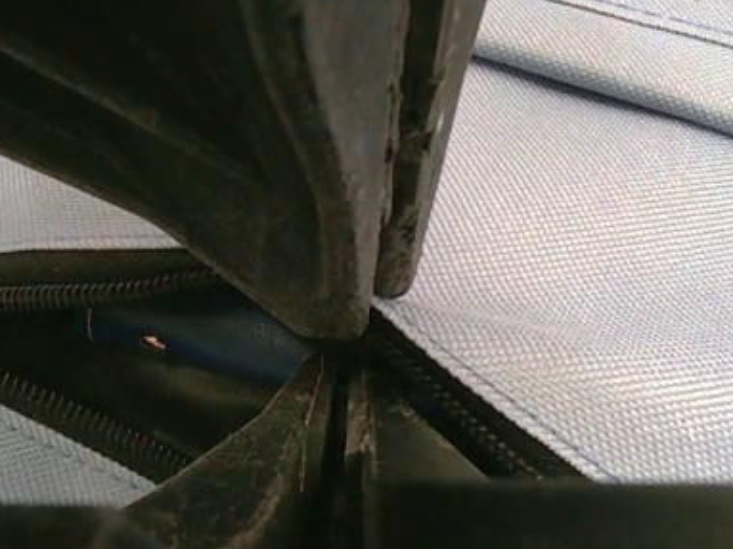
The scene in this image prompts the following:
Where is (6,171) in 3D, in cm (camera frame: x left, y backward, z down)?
(7.2, -16.6, -2.1)

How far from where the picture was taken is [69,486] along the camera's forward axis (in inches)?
5.60

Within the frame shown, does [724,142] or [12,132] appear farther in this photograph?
[724,142]

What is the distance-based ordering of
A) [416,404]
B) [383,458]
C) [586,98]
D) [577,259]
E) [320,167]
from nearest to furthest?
[320,167]
[383,458]
[416,404]
[577,259]
[586,98]

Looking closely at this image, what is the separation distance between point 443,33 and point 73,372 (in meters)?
0.105

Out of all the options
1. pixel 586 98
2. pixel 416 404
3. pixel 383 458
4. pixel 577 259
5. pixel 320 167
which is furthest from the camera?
pixel 586 98

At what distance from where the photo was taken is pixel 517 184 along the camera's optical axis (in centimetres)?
14.7

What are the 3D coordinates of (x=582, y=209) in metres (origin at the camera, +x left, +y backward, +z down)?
(-0.038, -0.144, -0.011)

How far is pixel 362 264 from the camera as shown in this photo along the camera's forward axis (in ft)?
0.287

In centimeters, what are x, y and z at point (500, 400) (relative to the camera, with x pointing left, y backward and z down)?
(-2.0, -12.1, 1.8)

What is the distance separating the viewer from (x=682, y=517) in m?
0.033

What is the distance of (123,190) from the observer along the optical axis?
0.094 metres

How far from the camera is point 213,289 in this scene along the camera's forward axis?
0.481 ft

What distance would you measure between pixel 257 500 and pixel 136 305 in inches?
2.97

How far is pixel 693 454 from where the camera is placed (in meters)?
0.120

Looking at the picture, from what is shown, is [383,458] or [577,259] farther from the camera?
[577,259]

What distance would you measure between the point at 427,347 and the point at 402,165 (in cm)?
4.6

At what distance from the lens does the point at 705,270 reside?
0.458 feet

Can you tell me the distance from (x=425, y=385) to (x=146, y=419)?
2.27 inches

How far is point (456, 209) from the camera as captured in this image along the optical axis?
14.2 centimetres

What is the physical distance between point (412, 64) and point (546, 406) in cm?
6.6

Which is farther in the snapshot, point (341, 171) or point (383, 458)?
point (383, 458)

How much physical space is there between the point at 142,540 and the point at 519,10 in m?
0.149
